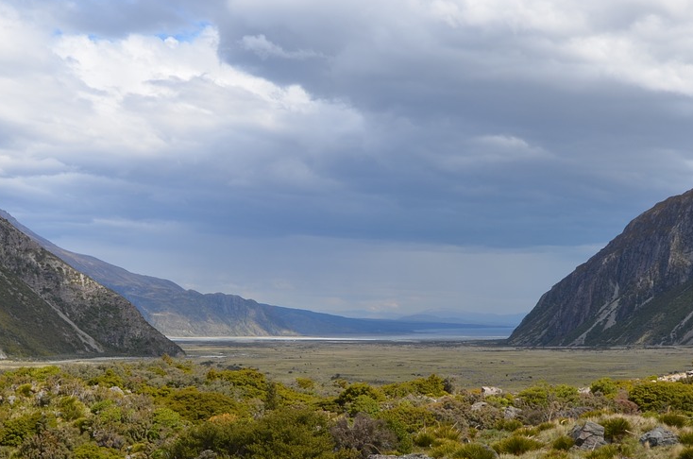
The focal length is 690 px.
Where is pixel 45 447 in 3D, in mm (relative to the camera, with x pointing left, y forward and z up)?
(11220, 24704, -8136)

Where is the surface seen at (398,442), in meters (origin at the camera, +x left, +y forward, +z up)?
(-1.88, 25.11, -7.84)

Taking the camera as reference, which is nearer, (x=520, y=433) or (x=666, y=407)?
(x=520, y=433)

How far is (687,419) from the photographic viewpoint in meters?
25.7

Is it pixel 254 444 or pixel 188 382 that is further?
pixel 188 382

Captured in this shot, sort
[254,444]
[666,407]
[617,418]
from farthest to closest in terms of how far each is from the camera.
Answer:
[666,407], [617,418], [254,444]

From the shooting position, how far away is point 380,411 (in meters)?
30.8

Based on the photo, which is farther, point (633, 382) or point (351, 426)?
point (633, 382)

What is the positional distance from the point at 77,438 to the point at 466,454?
15041 millimetres

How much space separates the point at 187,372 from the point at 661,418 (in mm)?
29250

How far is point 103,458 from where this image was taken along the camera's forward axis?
984 inches

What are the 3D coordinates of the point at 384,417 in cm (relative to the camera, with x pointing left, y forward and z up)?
(-147, 2715, -751)

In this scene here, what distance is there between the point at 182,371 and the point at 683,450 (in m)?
32.0

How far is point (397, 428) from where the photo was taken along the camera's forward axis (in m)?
26.0

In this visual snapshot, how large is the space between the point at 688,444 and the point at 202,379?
28.6 meters

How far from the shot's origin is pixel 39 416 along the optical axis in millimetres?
27263

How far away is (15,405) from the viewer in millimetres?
30680

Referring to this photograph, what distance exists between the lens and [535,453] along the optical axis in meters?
22.9

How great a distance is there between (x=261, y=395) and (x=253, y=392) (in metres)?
0.56

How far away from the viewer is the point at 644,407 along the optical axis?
3244 cm

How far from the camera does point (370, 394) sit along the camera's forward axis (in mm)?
37105

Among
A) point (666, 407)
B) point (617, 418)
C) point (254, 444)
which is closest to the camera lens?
point (254, 444)

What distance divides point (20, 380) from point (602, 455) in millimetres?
29444
